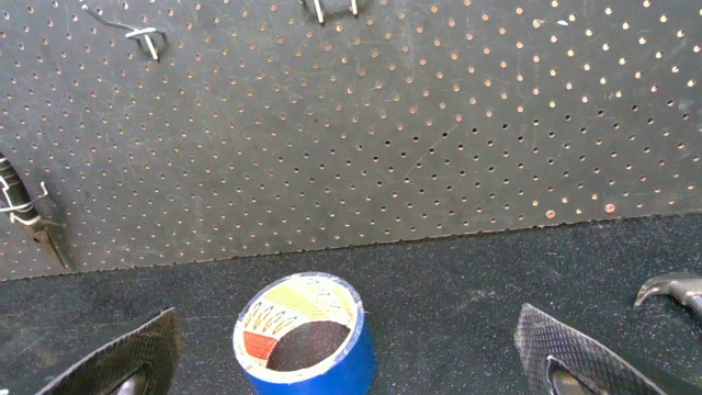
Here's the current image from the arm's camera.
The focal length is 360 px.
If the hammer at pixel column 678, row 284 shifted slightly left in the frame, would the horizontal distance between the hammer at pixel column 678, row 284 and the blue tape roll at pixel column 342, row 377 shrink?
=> yes
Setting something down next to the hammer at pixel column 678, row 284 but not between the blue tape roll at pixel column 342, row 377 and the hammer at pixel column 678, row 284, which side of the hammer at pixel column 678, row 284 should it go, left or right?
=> right
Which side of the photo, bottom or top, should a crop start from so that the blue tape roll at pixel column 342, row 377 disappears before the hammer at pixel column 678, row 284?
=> bottom
